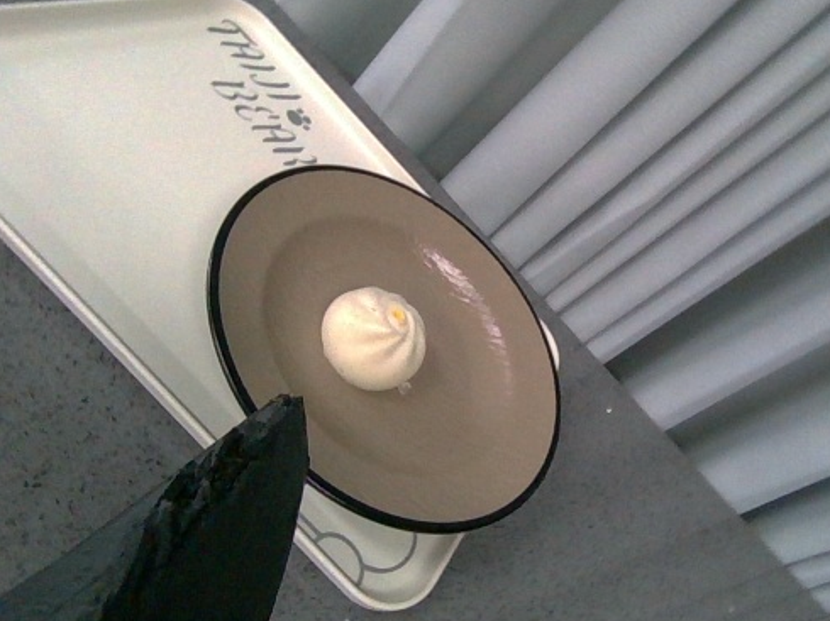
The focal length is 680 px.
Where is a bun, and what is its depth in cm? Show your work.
Pixel: (376, 340)
Opposite edges: (322, 340), (426, 340)
Span in the image = 426 - 322 = 104 px
Actual span ~ 5.1 cm
Depth = focal length * actual span / span in the image = 680 * 5.1 / 104 = 33.3 cm
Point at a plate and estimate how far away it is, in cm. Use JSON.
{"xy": [463, 418], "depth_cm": 37.2}
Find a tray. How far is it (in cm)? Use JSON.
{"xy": [107, 122], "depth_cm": 36.6}
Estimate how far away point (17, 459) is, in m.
0.254
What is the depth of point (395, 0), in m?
0.529
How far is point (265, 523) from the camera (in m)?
0.085
